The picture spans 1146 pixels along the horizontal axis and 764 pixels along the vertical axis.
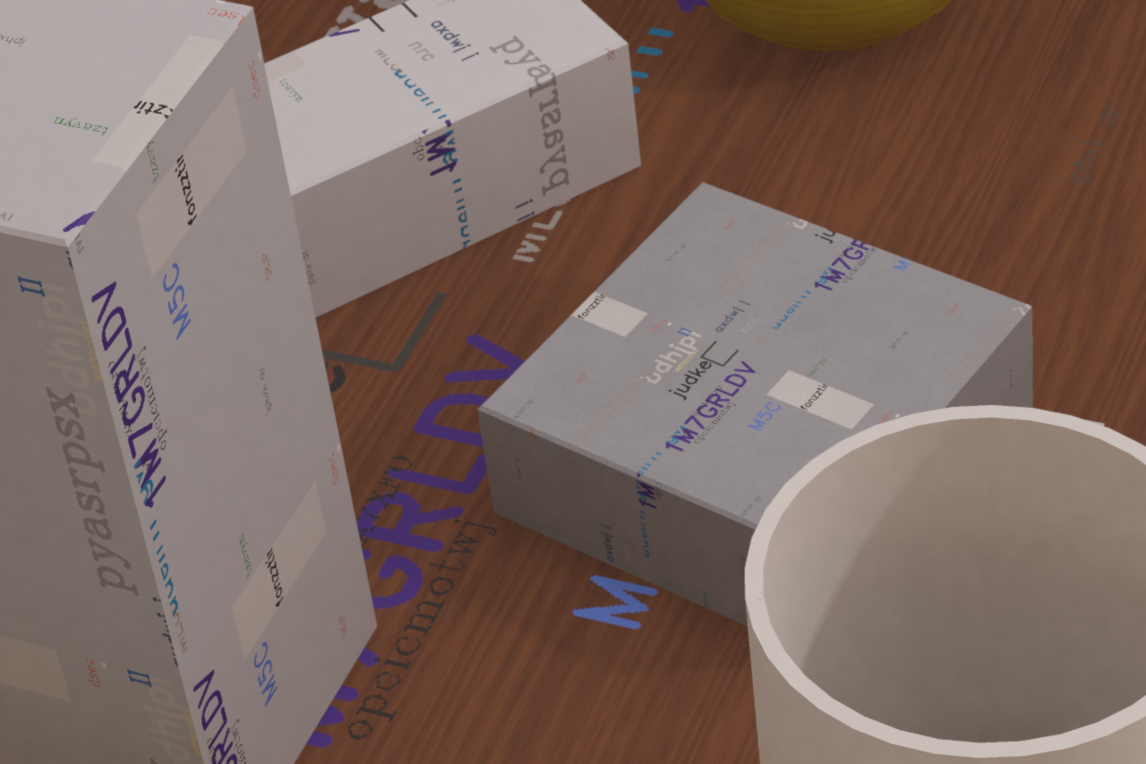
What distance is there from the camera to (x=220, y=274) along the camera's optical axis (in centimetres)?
58.2

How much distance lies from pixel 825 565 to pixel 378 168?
0.631 feet

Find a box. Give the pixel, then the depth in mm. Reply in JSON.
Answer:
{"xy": [731, 386], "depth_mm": 676}

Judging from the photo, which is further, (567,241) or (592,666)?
(567,241)

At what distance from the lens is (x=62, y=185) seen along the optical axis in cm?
54.1

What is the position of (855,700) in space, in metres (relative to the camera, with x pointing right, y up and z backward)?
(0.052, -0.058, -0.611)

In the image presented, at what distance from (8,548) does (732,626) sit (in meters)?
0.154

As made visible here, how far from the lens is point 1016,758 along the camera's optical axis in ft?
1.698

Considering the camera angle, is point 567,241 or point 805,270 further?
point 567,241

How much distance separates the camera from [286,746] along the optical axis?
649 mm

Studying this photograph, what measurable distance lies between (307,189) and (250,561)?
0.133 metres

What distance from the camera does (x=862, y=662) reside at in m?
0.606

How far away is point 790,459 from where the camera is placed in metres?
0.659

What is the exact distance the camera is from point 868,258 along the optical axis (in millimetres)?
700

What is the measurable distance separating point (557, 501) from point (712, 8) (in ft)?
0.604

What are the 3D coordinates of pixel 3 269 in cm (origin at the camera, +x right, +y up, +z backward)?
(-9.2, 1.8, -54.1)

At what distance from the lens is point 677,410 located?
0.672m

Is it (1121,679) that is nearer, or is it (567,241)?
(1121,679)
